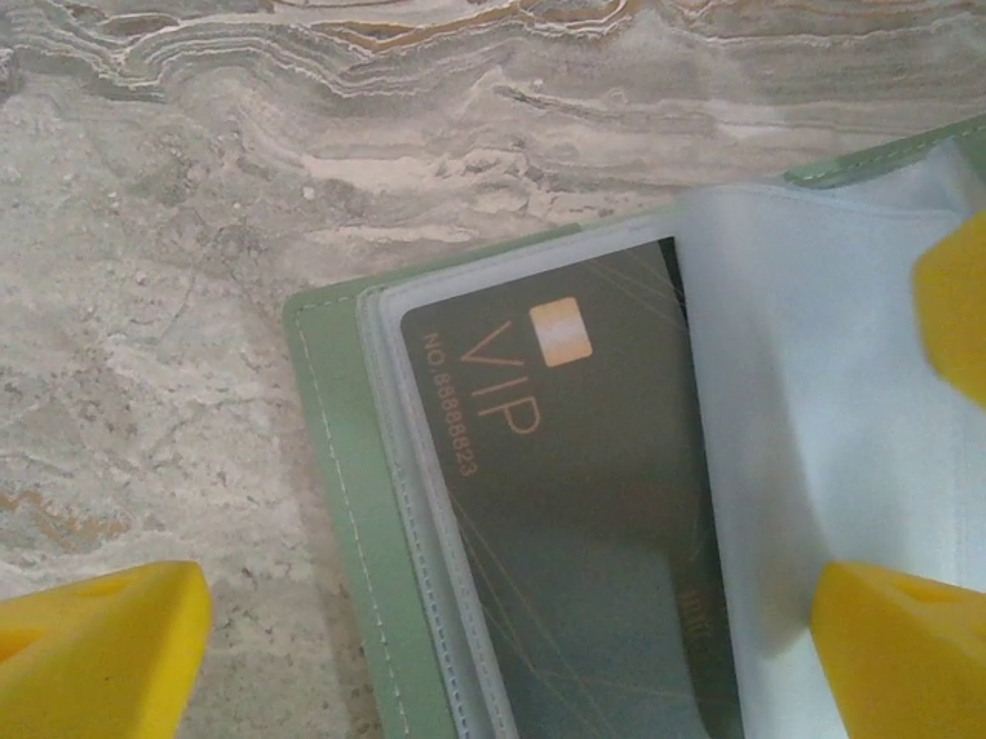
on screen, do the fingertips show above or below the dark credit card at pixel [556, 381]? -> Below.
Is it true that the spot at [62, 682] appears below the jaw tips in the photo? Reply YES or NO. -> YES.
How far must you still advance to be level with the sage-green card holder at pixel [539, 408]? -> About 21 millimetres.
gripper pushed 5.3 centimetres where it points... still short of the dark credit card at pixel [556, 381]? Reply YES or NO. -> NO.
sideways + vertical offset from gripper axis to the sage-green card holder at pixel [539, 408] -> Right by 5 millimetres, up by 22 millimetres.
